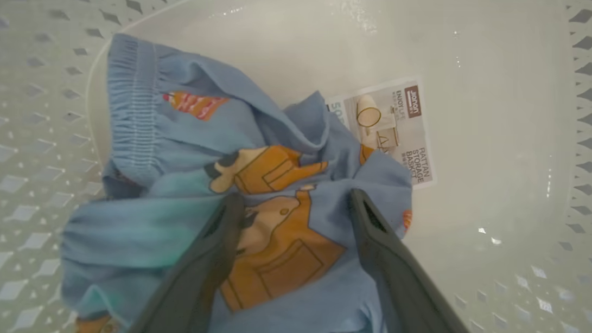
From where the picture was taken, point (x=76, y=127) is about 12.2cm away.
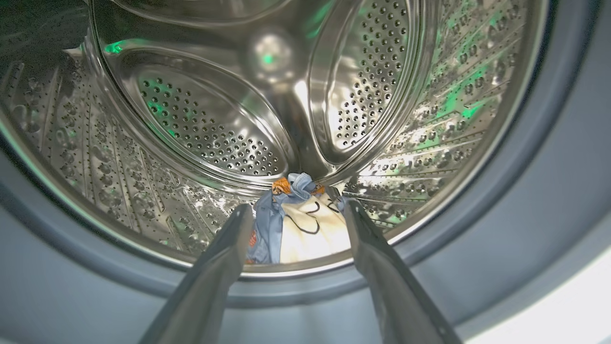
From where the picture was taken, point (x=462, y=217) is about 16.0cm away.
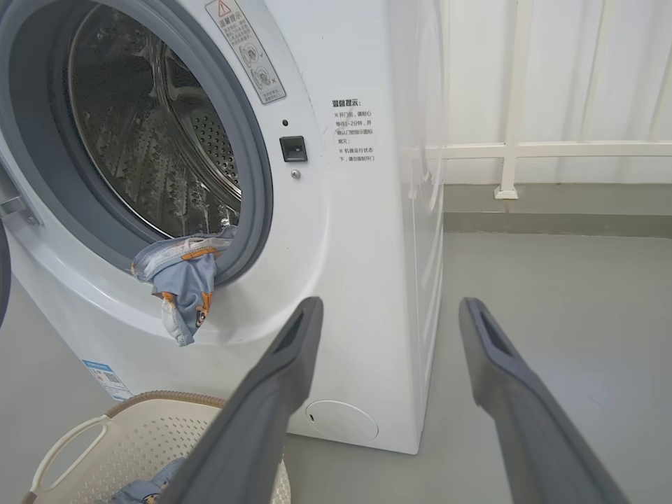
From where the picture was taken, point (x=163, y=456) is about 53.6cm away.
